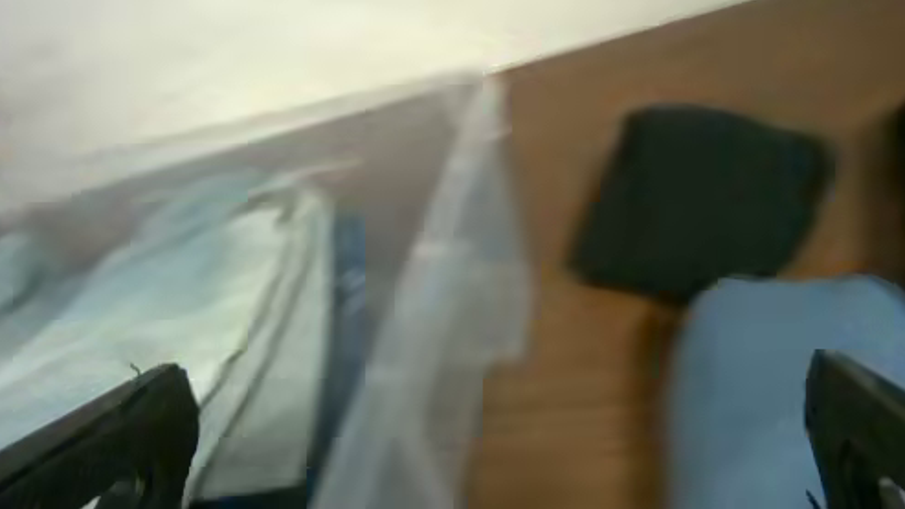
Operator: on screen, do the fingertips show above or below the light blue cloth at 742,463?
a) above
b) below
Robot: a
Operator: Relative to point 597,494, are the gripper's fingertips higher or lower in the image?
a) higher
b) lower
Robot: a
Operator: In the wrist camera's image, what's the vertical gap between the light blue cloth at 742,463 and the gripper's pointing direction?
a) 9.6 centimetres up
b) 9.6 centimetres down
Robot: b
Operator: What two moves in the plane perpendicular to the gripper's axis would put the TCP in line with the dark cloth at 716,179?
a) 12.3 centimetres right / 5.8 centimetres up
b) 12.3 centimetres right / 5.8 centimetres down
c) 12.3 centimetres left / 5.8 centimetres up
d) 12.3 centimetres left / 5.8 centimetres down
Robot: b
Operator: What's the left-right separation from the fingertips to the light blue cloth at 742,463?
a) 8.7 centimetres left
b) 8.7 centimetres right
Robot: b
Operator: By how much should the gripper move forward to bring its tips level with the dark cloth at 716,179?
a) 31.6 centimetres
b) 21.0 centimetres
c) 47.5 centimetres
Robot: b
